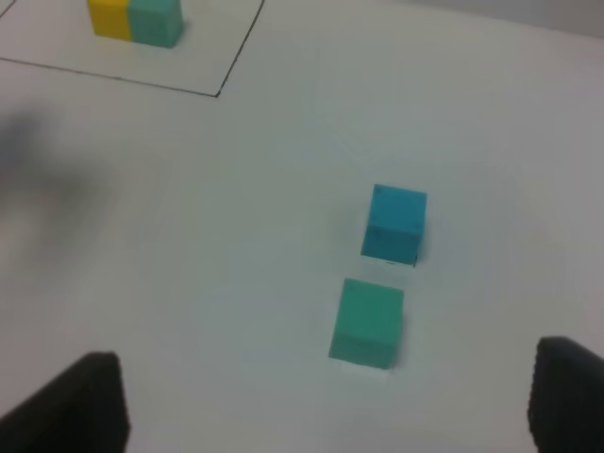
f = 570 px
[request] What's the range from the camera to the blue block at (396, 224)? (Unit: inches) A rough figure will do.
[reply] Approx. 16 inches
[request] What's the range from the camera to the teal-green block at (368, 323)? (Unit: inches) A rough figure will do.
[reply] Approx. 14 inches
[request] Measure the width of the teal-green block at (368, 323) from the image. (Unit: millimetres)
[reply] Approx. 40 millimetres
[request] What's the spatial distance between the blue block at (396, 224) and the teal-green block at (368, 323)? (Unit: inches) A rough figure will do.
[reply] Approx. 3 inches
